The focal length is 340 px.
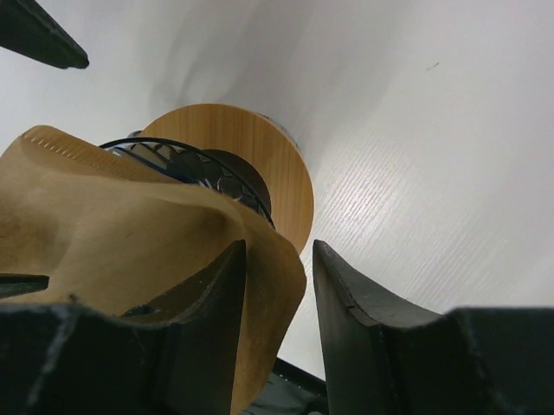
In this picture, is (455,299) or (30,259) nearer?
(30,259)

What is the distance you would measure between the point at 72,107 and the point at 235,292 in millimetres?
279

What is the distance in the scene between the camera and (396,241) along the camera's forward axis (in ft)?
1.024

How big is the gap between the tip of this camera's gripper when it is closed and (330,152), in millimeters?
164

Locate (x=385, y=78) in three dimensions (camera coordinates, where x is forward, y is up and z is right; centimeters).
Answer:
(27.4, 10.7, 8.5)

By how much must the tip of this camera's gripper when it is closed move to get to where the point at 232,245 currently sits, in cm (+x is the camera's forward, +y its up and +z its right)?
(-1.6, 0.3, -1.8)

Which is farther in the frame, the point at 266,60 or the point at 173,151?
the point at 266,60

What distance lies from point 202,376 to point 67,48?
0.127 m

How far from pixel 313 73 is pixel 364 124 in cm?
6.0

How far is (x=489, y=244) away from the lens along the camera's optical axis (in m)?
0.306

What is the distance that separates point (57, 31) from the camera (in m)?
0.119

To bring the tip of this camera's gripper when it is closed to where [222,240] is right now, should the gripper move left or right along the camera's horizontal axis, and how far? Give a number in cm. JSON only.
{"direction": "left", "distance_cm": 2.7}

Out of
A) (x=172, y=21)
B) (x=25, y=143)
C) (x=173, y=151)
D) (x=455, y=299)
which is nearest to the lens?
(x=25, y=143)

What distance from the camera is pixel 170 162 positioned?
0.124 meters

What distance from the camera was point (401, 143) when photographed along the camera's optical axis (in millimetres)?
287

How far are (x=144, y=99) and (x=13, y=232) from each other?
0.206 m

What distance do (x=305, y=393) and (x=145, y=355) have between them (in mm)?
370

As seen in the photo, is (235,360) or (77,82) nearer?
(235,360)

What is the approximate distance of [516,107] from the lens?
0.273 m

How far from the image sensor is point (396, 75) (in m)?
0.272

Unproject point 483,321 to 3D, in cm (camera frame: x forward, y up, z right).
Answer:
(3.3, -1.1, 2.0)

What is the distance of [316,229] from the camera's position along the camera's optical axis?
1.031 feet

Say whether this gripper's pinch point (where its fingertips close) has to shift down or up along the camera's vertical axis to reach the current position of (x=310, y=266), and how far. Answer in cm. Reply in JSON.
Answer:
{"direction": "down", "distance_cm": 3.7}

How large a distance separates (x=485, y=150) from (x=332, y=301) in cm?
26.1

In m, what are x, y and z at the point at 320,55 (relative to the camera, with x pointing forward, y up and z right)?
(0.272, 0.125, 0.032)

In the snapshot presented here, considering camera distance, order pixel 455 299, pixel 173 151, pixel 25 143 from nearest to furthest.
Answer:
1. pixel 25 143
2. pixel 173 151
3. pixel 455 299

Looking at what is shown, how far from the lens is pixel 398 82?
0.898 feet
